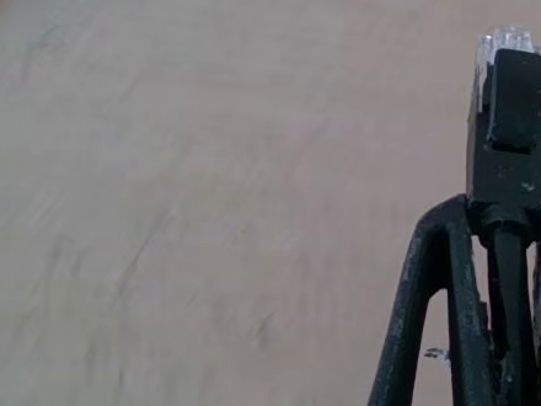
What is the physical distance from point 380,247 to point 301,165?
0.90 inches

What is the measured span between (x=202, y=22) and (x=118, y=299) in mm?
61

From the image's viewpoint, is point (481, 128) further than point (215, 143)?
No

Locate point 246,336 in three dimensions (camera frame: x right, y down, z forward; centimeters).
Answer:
(-0.4, 2.4, 14.8)

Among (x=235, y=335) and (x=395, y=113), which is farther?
(x=395, y=113)

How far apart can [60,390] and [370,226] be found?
63 mm

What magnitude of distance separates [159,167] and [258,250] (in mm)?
25

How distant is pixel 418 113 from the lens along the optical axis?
0.555ft

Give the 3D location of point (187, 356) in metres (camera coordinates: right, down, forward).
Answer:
(-0.014, 0.027, 0.146)

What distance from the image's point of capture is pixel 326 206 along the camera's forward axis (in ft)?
0.521

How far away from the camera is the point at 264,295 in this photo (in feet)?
0.496

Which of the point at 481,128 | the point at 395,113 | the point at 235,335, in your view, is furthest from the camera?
the point at 395,113

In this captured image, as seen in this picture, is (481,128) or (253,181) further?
(253,181)

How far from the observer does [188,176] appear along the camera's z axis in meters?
0.160

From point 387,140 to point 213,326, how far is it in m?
0.052

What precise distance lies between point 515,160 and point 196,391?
0.230 feet

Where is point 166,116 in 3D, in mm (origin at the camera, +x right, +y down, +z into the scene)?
(-19, -17, 165)

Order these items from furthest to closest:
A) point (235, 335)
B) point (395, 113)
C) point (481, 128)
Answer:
1. point (395, 113)
2. point (235, 335)
3. point (481, 128)

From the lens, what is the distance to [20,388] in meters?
0.143

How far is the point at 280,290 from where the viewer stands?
0.498 ft

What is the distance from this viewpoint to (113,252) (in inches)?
6.04

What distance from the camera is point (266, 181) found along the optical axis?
0.527ft

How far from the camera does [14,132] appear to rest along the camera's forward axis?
6.39 inches
